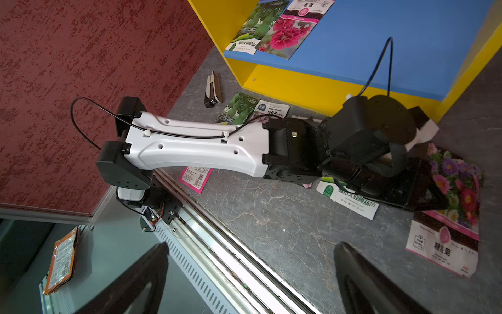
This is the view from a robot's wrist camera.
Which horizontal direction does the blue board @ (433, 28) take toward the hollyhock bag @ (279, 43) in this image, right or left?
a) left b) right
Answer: a
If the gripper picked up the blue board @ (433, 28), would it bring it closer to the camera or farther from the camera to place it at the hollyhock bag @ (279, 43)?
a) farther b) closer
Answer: a
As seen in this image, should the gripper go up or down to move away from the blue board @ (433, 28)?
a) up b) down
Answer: b
